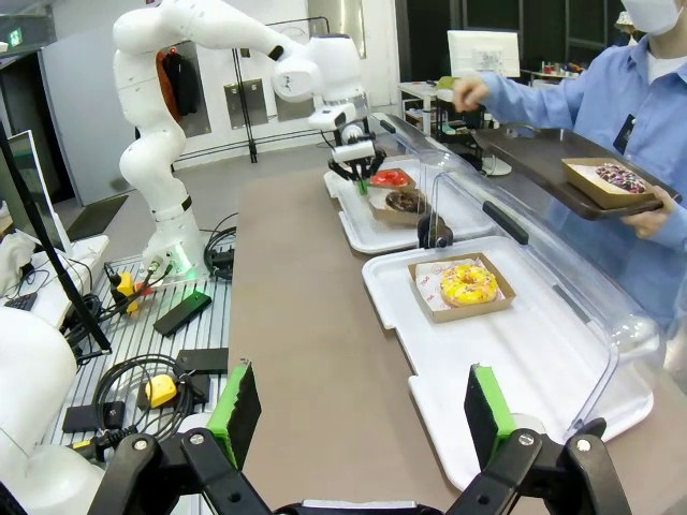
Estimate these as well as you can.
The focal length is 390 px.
The nearer to the camera, of the spot at pixel [70, 268] and the spot at pixel [256, 59], is the spot at pixel [70, 268].
From the viewpoint of this photo, the spot at pixel [366, 50] is 12 feet away.
Measured in 3D, the distance from the spot at pixel [133, 333] to the spot at pixel [89, 155] is 12 feet.
The spot at pixel [89, 155] sits 11 feet from the camera.
Measured point to point, the spot at pixel [70, 268] and the spot at pixel [383, 99] are 13 feet apart.
